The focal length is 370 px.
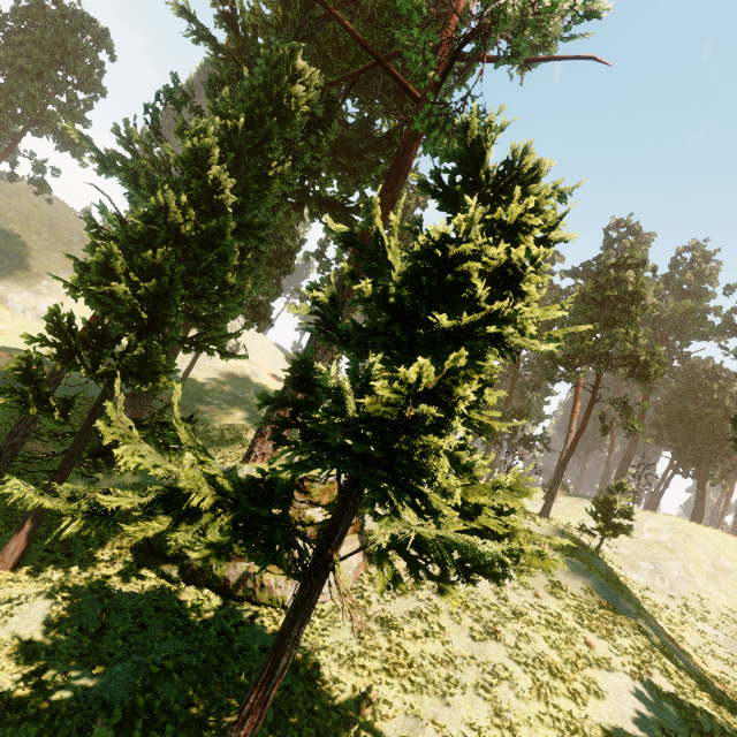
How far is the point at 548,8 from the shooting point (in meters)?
10.2

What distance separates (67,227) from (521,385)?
84.2 metres

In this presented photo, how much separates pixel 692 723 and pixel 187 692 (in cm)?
1627

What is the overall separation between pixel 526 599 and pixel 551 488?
50.3 ft

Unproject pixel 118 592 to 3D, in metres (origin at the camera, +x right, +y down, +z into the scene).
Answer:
(-9.00, 8.04, 13.23)

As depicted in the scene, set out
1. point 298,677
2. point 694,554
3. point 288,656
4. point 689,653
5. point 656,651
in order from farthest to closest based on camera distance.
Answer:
point 694,554 → point 689,653 → point 656,651 → point 298,677 → point 288,656

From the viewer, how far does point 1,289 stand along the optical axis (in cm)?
4703

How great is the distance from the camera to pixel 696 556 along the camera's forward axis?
98.5 ft

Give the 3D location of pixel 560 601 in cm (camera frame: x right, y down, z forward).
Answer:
(855, 1040, 1644)

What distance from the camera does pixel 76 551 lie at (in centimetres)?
1600

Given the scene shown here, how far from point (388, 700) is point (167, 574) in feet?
33.3

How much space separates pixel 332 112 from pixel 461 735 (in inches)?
1142

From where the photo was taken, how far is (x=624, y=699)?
1263cm

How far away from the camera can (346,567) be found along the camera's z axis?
1598 centimetres

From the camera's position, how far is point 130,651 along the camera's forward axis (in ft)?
36.9

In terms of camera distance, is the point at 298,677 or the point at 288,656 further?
the point at 298,677

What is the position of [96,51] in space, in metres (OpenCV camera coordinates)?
(-37.32, -43.48, 50.50)

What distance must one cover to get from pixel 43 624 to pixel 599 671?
18.9m

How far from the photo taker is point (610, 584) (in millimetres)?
18547

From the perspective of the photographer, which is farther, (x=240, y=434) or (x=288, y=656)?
(x=240, y=434)

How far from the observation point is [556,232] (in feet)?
25.1

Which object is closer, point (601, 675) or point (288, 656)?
point (288, 656)

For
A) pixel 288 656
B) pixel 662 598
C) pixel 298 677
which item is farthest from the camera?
pixel 662 598
